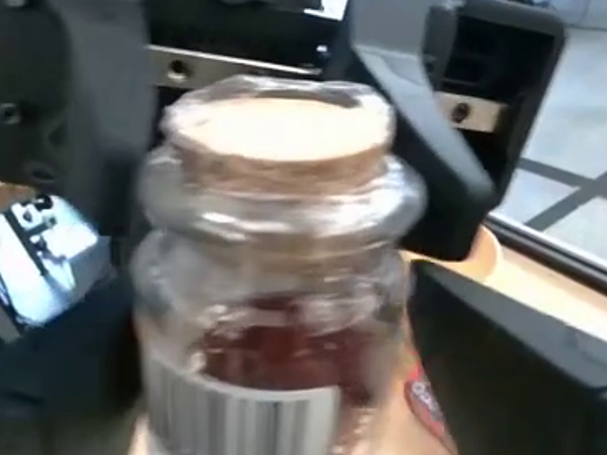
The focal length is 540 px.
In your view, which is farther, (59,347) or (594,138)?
(594,138)

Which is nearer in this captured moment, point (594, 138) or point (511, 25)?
point (511, 25)

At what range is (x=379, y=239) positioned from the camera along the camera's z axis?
0.066 meters

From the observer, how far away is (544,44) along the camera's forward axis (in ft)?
0.505

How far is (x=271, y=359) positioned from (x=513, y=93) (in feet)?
0.411

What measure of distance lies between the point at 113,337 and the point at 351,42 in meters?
0.075

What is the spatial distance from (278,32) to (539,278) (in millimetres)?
541

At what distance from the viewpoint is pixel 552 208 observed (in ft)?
6.688

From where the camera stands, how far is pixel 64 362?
65 millimetres

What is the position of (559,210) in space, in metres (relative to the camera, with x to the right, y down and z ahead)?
(0.892, -0.065, 2.016)

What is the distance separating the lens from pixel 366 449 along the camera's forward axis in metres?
0.084

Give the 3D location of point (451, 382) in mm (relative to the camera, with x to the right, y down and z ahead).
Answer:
(26, 28, 102)

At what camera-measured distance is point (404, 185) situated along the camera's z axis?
2.67 inches

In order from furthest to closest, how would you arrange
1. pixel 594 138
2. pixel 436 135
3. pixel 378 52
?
1. pixel 594 138
2. pixel 378 52
3. pixel 436 135

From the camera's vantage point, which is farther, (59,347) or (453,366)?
(453,366)

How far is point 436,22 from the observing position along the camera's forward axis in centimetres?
12.9

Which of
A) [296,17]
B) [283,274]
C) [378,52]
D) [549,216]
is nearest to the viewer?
[283,274]

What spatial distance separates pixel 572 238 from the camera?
6.154ft

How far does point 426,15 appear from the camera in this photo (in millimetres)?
124

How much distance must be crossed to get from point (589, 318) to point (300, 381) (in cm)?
55.1

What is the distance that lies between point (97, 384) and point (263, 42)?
3.84 inches

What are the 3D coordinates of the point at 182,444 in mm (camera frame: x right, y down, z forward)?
(-17, 30, 76)

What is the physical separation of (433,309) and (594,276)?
532mm
